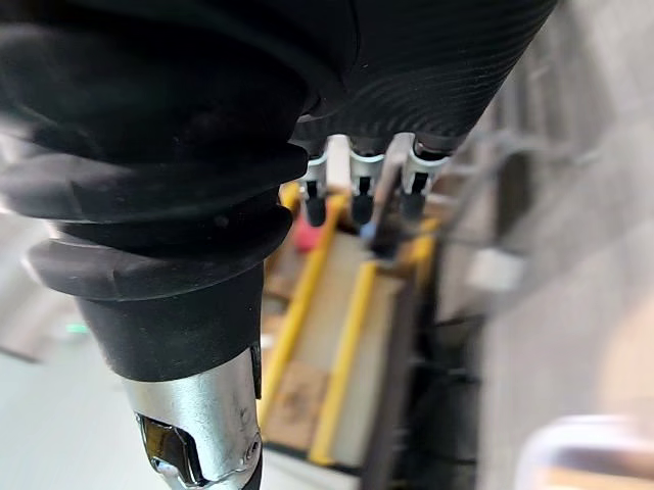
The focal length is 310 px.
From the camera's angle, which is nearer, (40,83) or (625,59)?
(40,83)

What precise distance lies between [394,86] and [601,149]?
1167mm

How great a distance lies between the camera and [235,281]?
6.9 cm

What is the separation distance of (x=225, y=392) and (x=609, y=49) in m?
1.410

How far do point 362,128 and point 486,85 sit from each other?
0.031 metres

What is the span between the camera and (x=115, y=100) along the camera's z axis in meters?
0.041

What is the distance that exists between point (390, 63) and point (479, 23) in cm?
1.5

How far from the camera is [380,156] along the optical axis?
133 millimetres

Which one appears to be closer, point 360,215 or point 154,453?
point 154,453

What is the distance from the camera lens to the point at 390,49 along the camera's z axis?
0.175 feet

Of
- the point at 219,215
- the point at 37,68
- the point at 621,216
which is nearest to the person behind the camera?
the point at 37,68

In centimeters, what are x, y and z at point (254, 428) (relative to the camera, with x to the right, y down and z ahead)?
(-2.0, 5.1, 9.3)

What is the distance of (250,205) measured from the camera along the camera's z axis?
67 millimetres

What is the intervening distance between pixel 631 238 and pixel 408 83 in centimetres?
101.2

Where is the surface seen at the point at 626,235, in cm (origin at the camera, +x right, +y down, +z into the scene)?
(76.5, -6.0, 76.0)

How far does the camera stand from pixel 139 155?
0.046 metres

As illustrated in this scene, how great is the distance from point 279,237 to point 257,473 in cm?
10.0

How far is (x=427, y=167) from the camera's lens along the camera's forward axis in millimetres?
125

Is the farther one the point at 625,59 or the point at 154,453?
the point at 625,59

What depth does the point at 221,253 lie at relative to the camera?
0.061 m

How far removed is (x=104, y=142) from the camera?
44mm

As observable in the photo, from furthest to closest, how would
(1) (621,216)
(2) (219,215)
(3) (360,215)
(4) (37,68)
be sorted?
(1) (621,216) → (3) (360,215) → (2) (219,215) → (4) (37,68)

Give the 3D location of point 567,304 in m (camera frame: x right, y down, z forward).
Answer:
(0.689, 0.127, 0.857)
